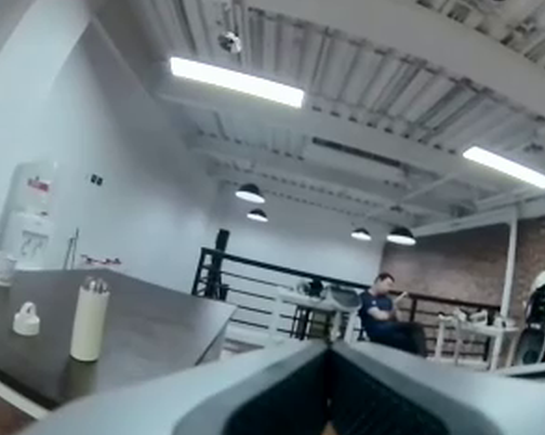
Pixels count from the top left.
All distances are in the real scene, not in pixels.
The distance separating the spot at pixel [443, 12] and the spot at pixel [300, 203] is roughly 4.19 m.
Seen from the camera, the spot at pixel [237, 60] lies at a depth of 2.79 m.
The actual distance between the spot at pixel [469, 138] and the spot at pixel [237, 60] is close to 2.84 m.
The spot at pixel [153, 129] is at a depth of 3.71 m.
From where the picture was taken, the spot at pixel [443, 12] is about 1.46 m away.
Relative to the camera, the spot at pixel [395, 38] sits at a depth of 1.51 m.
